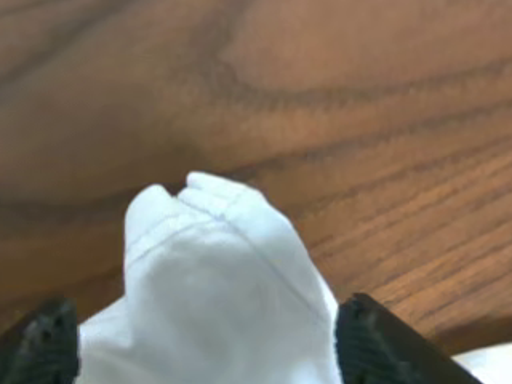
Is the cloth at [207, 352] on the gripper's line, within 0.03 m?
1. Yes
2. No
1.
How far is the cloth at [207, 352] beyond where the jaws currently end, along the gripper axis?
11 mm.
